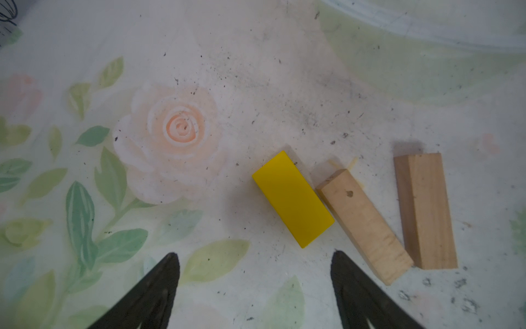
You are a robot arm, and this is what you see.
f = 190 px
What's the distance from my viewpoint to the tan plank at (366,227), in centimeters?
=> 13.0
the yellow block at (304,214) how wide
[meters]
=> 0.030
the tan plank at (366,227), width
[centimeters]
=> 2.7
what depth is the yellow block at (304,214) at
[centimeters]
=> 13.2
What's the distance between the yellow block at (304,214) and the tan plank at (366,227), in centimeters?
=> 4.4
